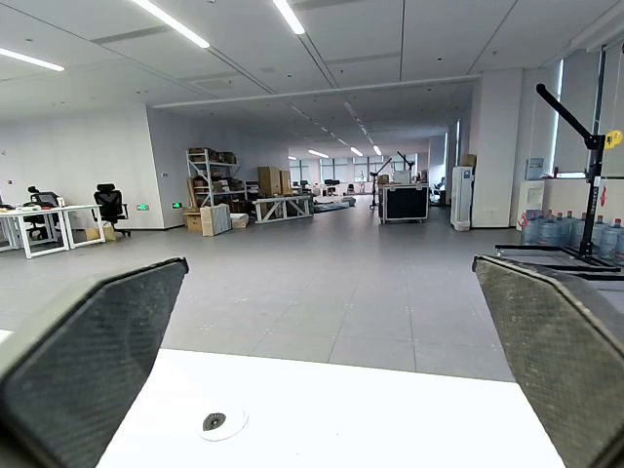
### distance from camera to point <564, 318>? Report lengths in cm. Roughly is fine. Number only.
6

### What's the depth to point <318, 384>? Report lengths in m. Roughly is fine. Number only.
0.43

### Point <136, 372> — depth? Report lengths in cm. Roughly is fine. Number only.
8

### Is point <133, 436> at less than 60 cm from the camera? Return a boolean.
true

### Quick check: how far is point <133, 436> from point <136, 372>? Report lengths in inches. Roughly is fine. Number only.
15

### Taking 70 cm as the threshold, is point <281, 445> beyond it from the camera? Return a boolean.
false

